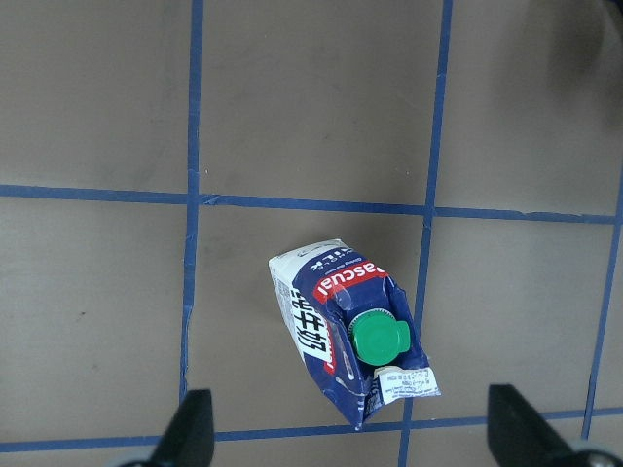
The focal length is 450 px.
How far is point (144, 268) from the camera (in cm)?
42.0
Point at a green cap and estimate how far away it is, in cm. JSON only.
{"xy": [380, 338], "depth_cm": 27.1}
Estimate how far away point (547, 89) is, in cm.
47.8
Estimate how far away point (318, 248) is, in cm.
37.0
